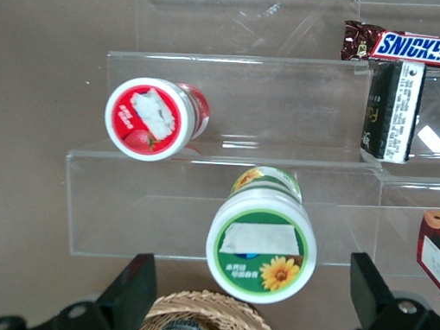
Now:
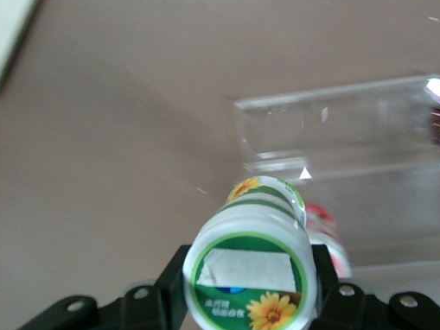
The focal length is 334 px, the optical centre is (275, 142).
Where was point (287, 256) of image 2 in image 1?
moved
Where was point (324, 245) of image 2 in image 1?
on the gripper
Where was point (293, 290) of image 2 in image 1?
moved
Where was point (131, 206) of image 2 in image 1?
[2, 87]
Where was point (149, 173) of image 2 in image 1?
[29, 51]
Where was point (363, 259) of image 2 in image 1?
hidden
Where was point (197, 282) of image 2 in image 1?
moved
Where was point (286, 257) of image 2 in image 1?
moved
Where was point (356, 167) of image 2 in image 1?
[261, 81]
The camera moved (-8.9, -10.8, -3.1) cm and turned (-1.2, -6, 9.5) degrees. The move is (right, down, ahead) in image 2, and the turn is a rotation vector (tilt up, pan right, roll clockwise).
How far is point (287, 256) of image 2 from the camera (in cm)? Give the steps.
Match in image 1: it moved, so can't triangulate
Depth ~ 12.7 cm
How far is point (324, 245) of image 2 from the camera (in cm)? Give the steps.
Match in image 1: it moves with the camera, so can't triangulate
Depth ~ 14.3 cm
